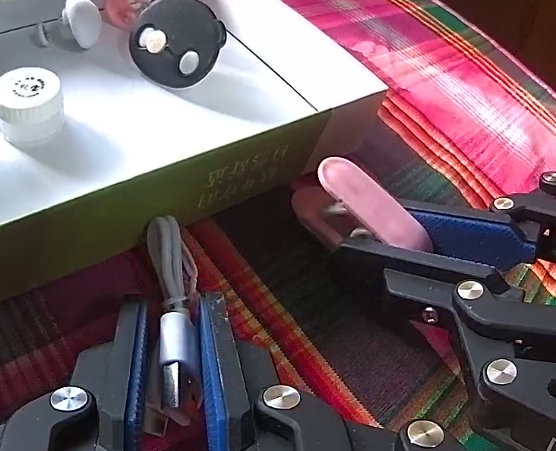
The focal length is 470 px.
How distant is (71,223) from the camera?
111mm

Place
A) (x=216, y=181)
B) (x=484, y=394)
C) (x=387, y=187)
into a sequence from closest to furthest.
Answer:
1. (x=484, y=394)
2. (x=216, y=181)
3. (x=387, y=187)

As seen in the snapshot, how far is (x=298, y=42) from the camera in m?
0.200

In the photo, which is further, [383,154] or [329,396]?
[383,154]

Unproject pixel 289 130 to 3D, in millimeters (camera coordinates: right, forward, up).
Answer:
(4, 148, 30)

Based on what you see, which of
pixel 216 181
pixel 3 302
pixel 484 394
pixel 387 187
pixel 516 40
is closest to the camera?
pixel 484 394

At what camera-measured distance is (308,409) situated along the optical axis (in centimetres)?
8.1

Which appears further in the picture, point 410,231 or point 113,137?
point 113,137

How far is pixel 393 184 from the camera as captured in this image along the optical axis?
20.0cm

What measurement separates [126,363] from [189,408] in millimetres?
30

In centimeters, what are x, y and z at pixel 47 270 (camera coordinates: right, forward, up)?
(-6.4, 12.0, -1.4)

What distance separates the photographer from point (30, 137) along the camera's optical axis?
150 mm

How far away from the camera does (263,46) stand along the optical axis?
21.8 centimetres

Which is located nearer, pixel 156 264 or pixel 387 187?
pixel 156 264

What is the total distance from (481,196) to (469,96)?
9.3 cm

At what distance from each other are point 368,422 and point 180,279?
0.236 ft

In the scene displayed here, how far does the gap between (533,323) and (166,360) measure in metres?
0.088

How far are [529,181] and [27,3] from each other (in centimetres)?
28.1

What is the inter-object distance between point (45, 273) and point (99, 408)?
0.199 feet

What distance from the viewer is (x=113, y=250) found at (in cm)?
13.5

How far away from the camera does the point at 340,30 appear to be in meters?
0.277

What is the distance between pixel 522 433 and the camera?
8.2 centimetres

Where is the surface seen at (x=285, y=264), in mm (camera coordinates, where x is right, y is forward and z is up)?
(3, 159, -13)
